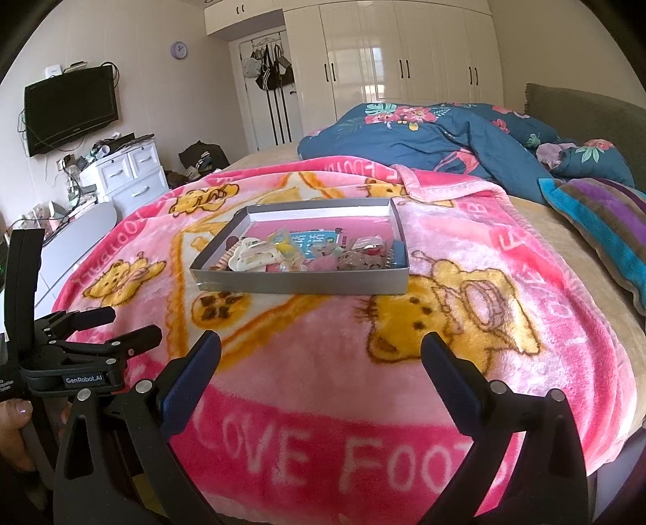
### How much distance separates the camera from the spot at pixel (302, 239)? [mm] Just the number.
422

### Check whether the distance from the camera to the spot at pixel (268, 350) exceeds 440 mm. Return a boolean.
false

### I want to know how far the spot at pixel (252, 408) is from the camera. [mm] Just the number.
189

